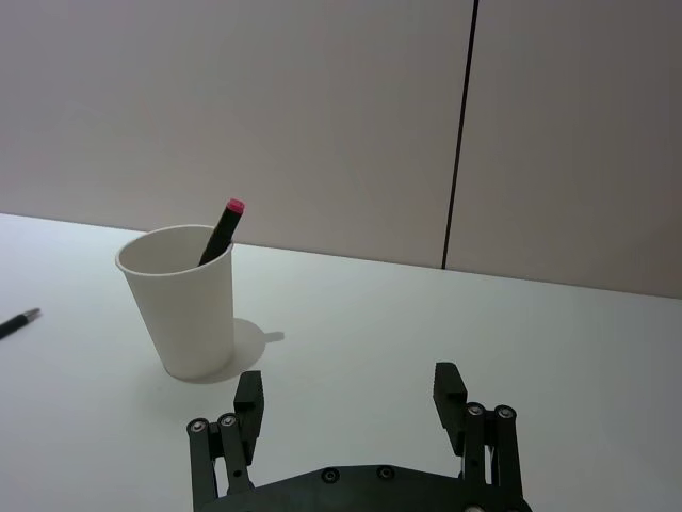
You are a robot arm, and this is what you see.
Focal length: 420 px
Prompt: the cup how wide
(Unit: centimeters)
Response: 7.1

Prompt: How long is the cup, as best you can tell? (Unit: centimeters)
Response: 12.8

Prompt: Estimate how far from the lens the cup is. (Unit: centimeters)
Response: 31.4

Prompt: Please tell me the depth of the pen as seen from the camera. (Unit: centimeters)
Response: 32.5

